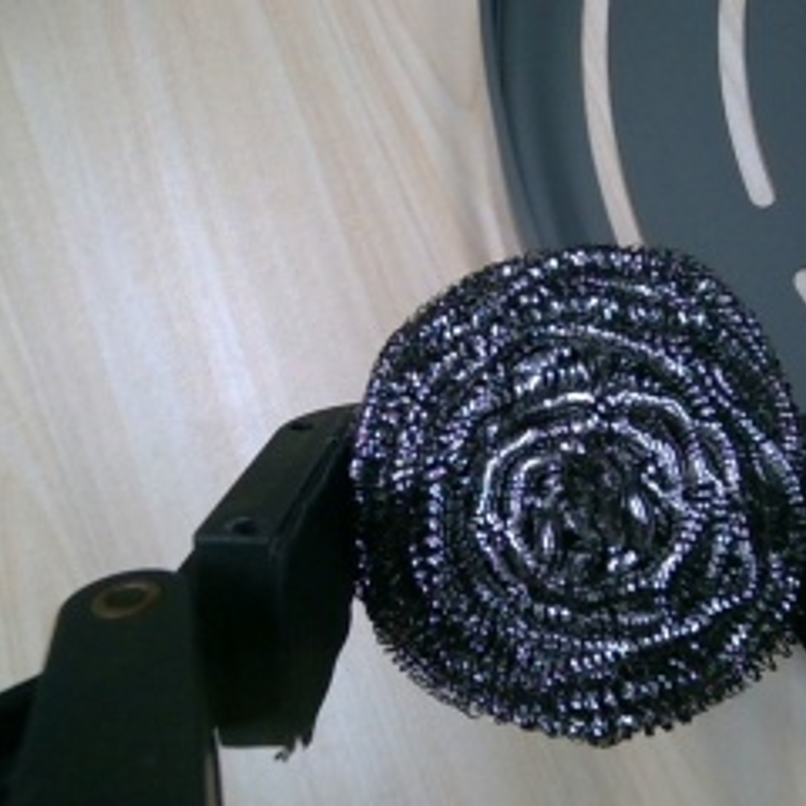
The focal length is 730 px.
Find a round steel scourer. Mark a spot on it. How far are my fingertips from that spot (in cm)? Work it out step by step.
Where the fingertips would meet: pixel (546, 445), depth ≈ 11.2 cm
Round steel scourer: pixel (582, 455), depth ≈ 6.9 cm
Ahead = object depth − fingertip depth = 6.9 − 11.2 = -4.3 cm
Right of the fingertips ≈ 0.0 cm
Down from the fingertips ≈ -0.2 cm
Straight-line distance = √(ahead² + right² + down²) = √((-4.3)² + 0.0² + (-0.2)²) = 4.3 cm
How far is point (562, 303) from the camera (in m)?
0.072
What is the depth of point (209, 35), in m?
0.225
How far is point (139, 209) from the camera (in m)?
0.221
